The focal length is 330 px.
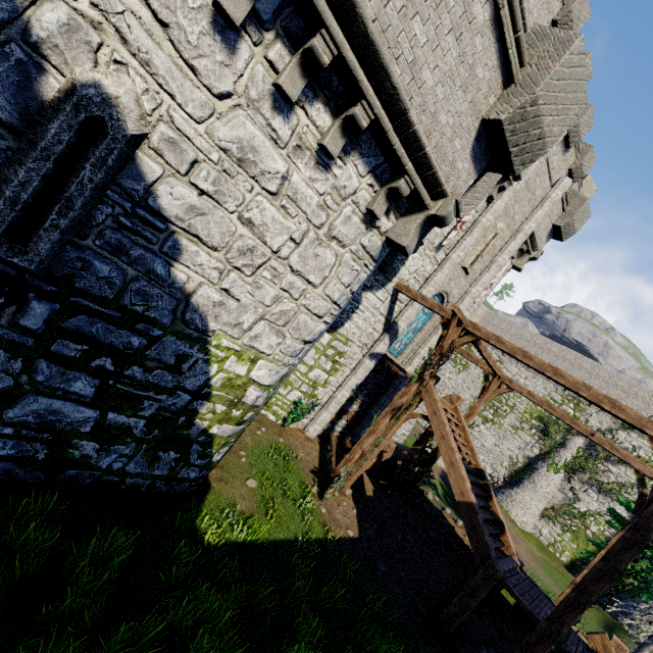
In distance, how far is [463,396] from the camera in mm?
37438

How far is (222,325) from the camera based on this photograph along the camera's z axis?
582 centimetres

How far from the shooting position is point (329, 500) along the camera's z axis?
37.3 ft

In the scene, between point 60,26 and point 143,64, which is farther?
point 143,64

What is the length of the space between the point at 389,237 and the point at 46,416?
666 cm

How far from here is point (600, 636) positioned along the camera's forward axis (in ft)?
30.4

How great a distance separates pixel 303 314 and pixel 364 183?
2.73 m

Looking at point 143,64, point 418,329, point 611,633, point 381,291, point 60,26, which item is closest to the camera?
point 60,26

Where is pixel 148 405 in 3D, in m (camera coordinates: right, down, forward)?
(-3.16, 1.40, 5.80)

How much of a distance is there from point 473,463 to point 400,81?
12.9 metres

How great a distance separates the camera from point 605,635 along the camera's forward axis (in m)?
9.21

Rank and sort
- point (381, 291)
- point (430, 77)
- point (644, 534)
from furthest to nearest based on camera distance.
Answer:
1. point (381, 291)
2. point (644, 534)
3. point (430, 77)

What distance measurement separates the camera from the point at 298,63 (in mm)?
4395

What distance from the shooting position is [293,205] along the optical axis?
5.44 meters

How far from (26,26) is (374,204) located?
482 cm

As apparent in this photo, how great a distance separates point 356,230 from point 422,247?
796 centimetres

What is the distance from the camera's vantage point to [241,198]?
16.3 ft

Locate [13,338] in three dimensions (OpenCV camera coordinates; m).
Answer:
(-4.13, 0.16, 4.32)

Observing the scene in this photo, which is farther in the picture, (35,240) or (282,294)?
(282,294)

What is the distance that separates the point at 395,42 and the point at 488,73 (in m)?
2.15

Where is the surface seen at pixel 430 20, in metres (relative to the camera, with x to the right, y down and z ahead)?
(1.48, -4.37, 4.66)

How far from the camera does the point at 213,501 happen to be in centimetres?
771

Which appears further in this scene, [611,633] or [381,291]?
[611,633]
